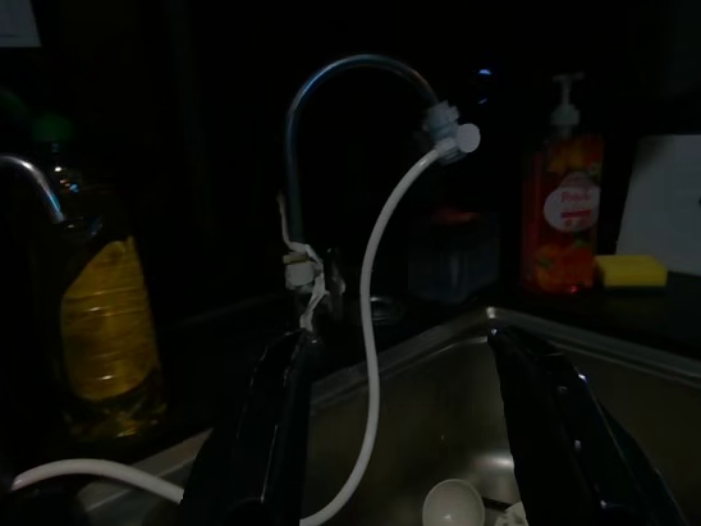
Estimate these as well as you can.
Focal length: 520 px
**Question:** How much distance separates the camera from the point at column 463, row 524 (centimeters)? Number only.
**Answer:** 56.8

**Question:** How much distance separates the camera from the point at column 618, row 428 (centimeters)? Number only.
**Answer:** 7.4

**Question:** How much distance separates the camera from the point at column 464, row 435 (centimeters)? Number only.
**Answer:** 63.9

